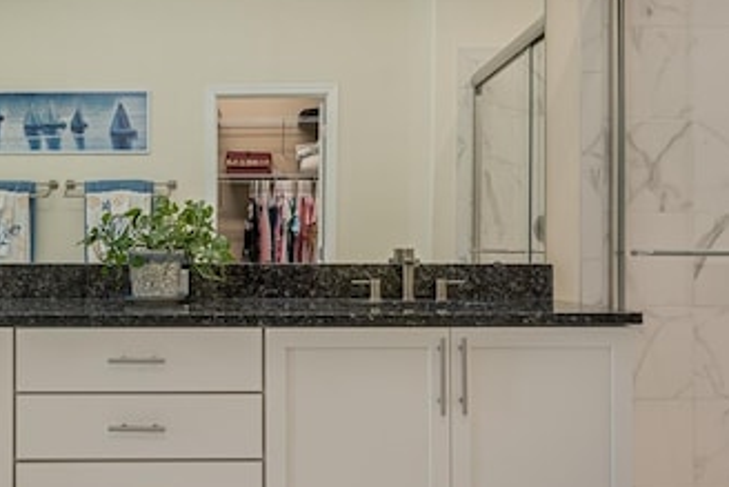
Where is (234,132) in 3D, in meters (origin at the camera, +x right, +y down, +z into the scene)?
(-0.39, -0.33, 2.45)

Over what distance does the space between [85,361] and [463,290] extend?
3.77 ft

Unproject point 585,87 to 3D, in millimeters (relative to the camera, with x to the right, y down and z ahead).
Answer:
(666, -474, 2633)

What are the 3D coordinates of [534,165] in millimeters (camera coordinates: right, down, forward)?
(507, -235, 2596)

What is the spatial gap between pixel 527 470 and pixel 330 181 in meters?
0.98

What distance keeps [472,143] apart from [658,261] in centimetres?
72

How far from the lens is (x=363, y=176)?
97.8 inches

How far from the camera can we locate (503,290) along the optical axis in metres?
2.55

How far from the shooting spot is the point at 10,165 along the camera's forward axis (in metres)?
2.37

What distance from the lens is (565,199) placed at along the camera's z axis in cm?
262

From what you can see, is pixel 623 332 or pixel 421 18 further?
pixel 421 18

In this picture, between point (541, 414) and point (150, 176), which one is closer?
point (541, 414)

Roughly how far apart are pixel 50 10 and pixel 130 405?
126 centimetres

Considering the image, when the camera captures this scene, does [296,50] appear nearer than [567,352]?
No

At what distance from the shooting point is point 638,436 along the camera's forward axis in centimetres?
274

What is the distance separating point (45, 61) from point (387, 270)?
1184 mm

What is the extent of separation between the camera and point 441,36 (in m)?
2.53

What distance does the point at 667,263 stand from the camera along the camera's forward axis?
274 centimetres

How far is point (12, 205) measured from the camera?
238 cm

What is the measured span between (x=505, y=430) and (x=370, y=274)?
2.23 feet

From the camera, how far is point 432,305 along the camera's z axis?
2.34 metres
